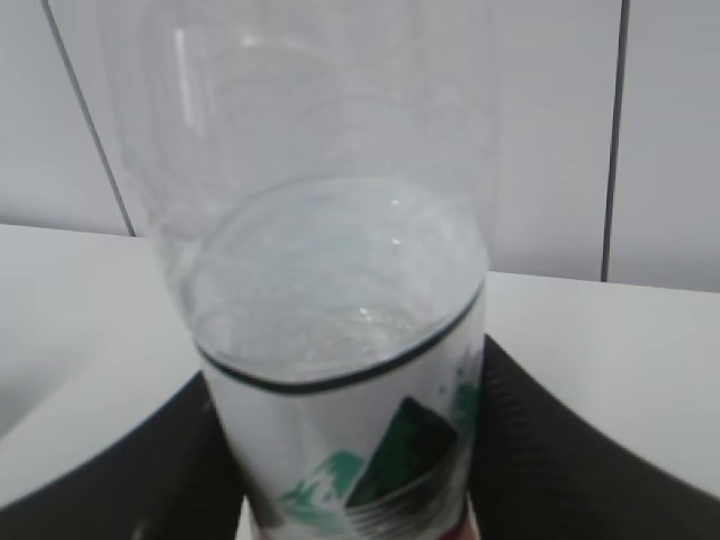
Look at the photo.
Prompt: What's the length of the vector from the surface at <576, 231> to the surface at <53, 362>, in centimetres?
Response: Around 35.3 cm, point to point.

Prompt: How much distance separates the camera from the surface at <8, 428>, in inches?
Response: The surface at <8, 428> sits about 12.6 in away.

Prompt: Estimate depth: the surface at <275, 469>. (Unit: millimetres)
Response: 86 mm, roughly.

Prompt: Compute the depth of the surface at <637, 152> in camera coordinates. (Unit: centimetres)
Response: The surface at <637, 152> sits about 31.9 cm away.

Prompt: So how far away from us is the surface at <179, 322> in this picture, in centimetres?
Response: Its depth is about 38.7 cm.

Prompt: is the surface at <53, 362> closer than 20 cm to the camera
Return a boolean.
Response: false

